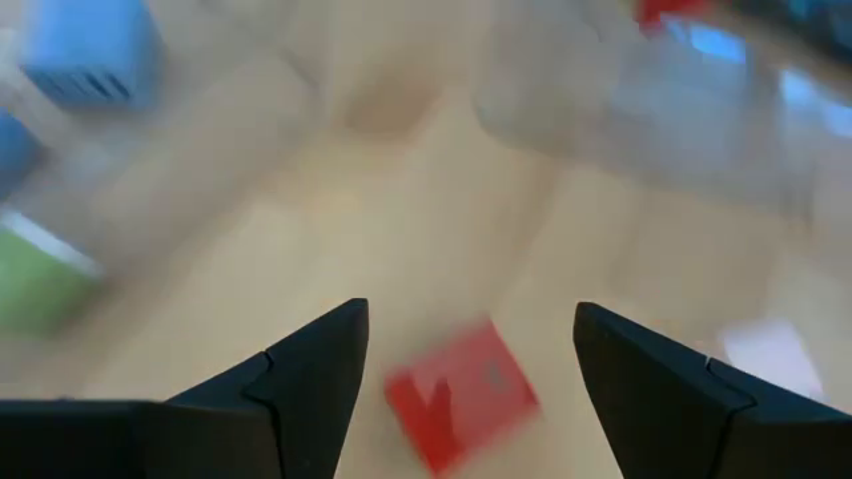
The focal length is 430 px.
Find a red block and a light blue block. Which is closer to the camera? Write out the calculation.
Red block: at (459, 397), depth ≈ 18.2 cm
Light blue block: at (89, 48), depth ≈ 21.9 cm
Compare the depths: 18.2 < 21.9
Answer: red block
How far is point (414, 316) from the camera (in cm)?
22.1
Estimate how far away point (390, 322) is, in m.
0.217
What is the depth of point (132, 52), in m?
0.223
